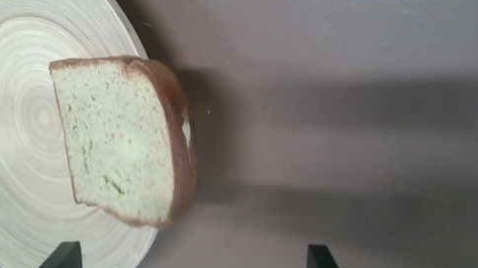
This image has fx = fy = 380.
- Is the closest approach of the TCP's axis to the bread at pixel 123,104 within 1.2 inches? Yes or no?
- no
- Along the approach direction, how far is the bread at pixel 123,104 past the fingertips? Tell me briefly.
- About 2.9 inches.
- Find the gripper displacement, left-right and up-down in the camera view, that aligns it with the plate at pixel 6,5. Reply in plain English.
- 6.6 inches left and 5.2 inches up to line up with the plate at pixel 6,5.
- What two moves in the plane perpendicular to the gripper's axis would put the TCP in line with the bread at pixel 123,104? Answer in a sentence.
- To center the bread at pixel 123,104 on the tool axis, the gripper moves 1.9 inches left and 2.3 inches up.
